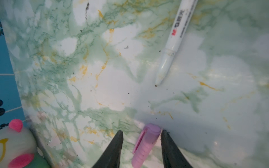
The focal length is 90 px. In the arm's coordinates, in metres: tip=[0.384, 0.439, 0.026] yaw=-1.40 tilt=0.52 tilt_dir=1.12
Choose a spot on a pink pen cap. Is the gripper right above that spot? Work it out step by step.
Pink pen cap: at (146, 145)
Going straight down, the gripper lands at: (144, 129)
Error right in the picture ≈ 0.007 m
Error up in the picture ≈ -0.007 m
Picture right, in the arm's axes = (cos(yaw), sin(yaw)) = (cos(-1.40), sin(-1.40)) = (0.170, -0.985)
Picture up, in the arm's axes = (-sin(yaw), cos(yaw)) = (0.985, 0.170)
Move = error right × picture right + error up × picture up = 0.007 × (0.170, -0.985) + (-0.007) × (0.985, 0.170) = (-0.006, -0.008) m
Goal = tip + move = (0.384, 0.439) + (-0.006, -0.008) = (0.378, 0.431) m
Length of the move = √((-0.006)² + (-0.008)²) = 0.010 m
Lined up (within 0.02 m)? 0.010 < 0.02, so yes
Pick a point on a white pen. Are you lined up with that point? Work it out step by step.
White pen: at (174, 36)
Going straight down, the gripper lands at: (144, 129)
Error right in the picture ≈ 0.028 m
Error up in the picture ≈ 0.085 m
Picture right, in the arm's axes = (cos(yaw), sin(yaw)) = (cos(-1.40), sin(-1.40)) = (0.170, -0.985)
Picture up, in the arm's axes = (-sin(yaw), cos(yaw)) = (0.985, 0.170)
Move = error right × picture right + error up × picture up = 0.028 × (0.170, -0.985) + 0.085 × (0.985, 0.170) = (0.088, -0.013) m
Goal = tip + move = (0.384, 0.439) + (0.088, -0.013) = (0.472, 0.426) m
Length of the move = √(0.088² + (-0.013)²) = 0.089 m
Lined up (within 0.02 m)? 0.089 ≥ 0.02, so no
